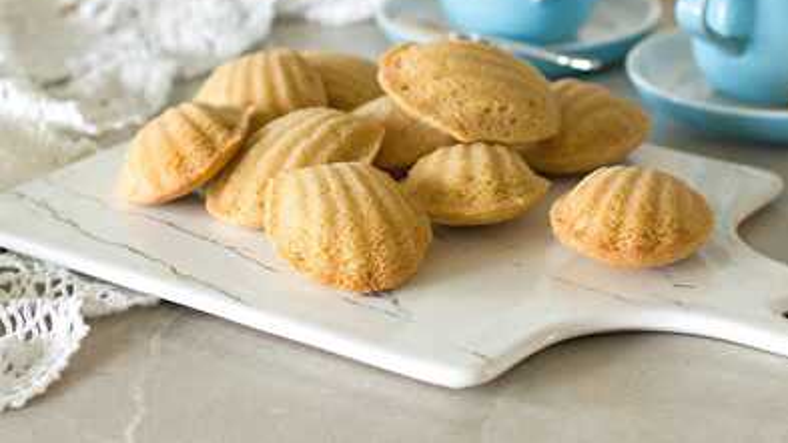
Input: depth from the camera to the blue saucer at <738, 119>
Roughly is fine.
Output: 1213 mm
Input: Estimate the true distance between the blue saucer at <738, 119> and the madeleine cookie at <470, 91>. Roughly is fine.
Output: 163 mm
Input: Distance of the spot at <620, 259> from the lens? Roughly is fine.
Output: 1031 mm
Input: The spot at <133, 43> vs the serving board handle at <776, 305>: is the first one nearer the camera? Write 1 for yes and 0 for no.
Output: 0
